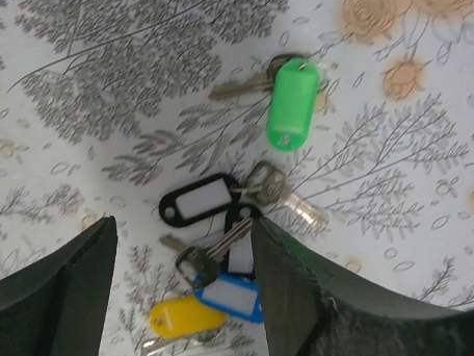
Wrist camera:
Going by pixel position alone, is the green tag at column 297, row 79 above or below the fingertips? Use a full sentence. In the photo, the green tag at column 297, row 79 is above the fingertips.
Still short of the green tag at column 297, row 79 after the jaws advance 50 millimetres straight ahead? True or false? True
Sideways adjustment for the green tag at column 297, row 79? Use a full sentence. For the fingers to line up with the green tag at column 297, row 79, the hand should shift 5.8 centimetres to the right.
